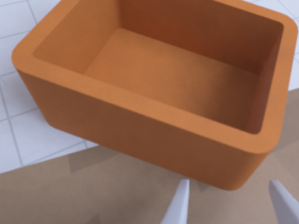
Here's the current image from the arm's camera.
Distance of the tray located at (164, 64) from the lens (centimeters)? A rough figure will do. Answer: ~18 centimeters
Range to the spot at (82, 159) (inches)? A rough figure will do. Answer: ~6 inches
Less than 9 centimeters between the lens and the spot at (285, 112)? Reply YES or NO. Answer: NO
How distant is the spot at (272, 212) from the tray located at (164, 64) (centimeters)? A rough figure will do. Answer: ~10 centimeters
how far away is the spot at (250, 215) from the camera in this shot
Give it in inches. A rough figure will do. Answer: ~5 inches
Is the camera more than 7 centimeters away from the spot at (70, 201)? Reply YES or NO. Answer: YES
